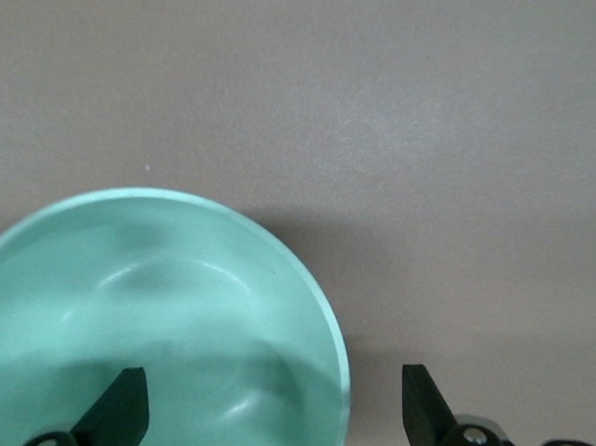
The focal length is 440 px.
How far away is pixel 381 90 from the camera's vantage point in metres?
0.190

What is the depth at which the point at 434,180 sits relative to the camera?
193 millimetres

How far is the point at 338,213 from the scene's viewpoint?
0.636 ft

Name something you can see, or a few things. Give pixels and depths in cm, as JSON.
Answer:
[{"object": "green bowl", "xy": [142, 316], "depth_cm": 18.7}]

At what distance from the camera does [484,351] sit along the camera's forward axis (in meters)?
0.199

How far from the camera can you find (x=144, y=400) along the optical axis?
0.489 feet

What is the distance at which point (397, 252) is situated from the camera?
195 mm

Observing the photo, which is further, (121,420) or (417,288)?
(417,288)

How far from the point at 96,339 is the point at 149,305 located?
25mm

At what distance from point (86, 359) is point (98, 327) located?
0.014 metres

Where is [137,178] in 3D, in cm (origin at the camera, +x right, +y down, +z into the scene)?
(-6.9, -1.9, 19.1)

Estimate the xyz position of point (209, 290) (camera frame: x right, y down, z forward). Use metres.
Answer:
(-0.037, 0.028, 0.188)

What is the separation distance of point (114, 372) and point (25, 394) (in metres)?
0.032

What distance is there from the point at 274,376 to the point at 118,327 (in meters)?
0.069

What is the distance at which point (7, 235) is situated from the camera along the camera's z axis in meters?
0.151

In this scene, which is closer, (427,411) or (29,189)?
(427,411)

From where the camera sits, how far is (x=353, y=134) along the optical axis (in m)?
0.191

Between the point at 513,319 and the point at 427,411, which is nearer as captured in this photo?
the point at 427,411
